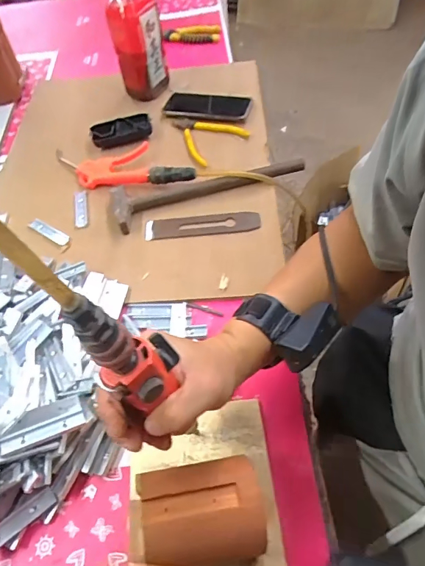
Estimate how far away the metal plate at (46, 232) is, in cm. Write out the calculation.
Edge pixels: (30, 222), (68, 243)
Physical size across the line of sight ≈ 6.9 cm
Apparent size = √((68 - 30)² + (243 - 222)²) = 43 px
Focal length ≈ 410 px
Depth = focal length × physical size / apparent size = 410 × 6.9 / 43 = 65.8 cm
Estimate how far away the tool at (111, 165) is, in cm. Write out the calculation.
Edge pixels: (76, 178), (195, 169)
Physical size across the line of sight ≈ 20.2 cm
Apparent size = √((195 - 76)² + (178 - 169)²) = 119 px
Depth = focal length × physical size / apparent size = 410 × 20.2 / 119 = 69.6 cm
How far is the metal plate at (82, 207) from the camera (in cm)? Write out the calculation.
Edge pixels: (80, 191), (81, 228)
Physical size across the line of sight ≈ 6.1 cm
Apparent size = √((81 - 80)² + (228 - 191)²) = 37 px
Depth = focal length × physical size / apparent size = 410 × 6.1 / 37 = 67.6 cm
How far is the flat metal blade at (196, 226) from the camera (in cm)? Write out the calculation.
Edge pixels: (145, 231), (260, 220)
Physical size across the line of sight ≈ 17.9 cm
Apparent size = √((260 - 145)² + (231 - 220)²) = 116 px
Depth = focal length × physical size / apparent size = 410 × 17.9 / 116 = 63.3 cm
